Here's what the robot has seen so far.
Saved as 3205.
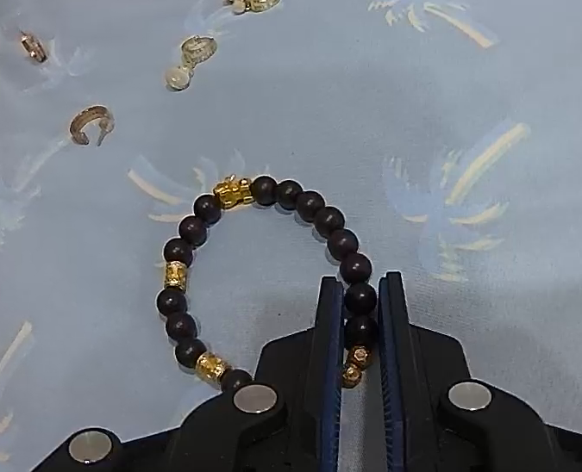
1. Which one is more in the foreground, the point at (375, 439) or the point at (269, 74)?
The point at (375, 439).
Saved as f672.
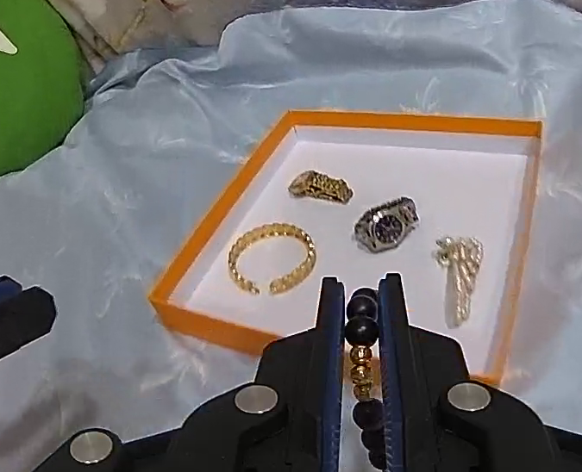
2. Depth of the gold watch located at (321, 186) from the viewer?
383 millimetres.
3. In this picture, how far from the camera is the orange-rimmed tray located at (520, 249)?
306 millimetres.
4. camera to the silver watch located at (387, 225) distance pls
334 millimetres.
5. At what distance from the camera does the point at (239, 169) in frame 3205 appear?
167 millimetres.
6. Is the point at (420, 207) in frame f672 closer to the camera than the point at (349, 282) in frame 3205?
No.
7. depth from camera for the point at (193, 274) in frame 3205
150 millimetres.
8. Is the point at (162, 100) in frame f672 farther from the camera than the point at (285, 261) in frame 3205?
Yes.
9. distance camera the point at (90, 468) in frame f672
67 millimetres.
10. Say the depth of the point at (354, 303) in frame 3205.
128 millimetres.
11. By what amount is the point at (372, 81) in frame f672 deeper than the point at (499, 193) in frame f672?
106 millimetres.
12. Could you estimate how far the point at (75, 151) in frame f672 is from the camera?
509 millimetres.
